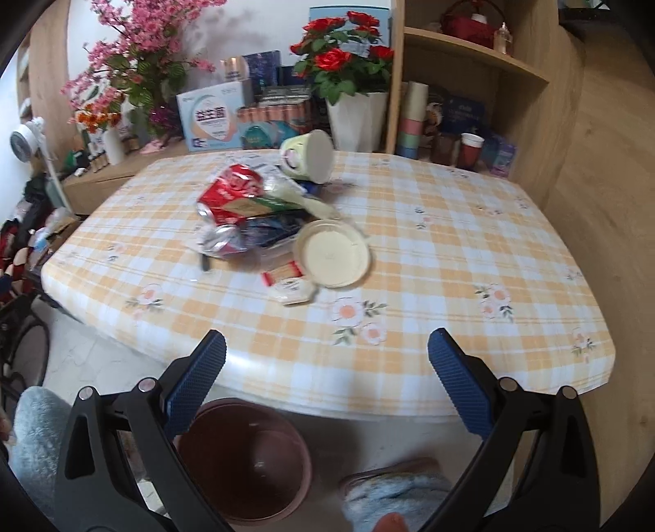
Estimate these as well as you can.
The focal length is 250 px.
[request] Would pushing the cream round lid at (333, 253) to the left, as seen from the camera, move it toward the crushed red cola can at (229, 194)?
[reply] yes
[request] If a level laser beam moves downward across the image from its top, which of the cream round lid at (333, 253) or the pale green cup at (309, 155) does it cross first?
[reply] the pale green cup
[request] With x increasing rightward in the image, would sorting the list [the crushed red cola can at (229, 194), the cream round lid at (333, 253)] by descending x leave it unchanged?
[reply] no
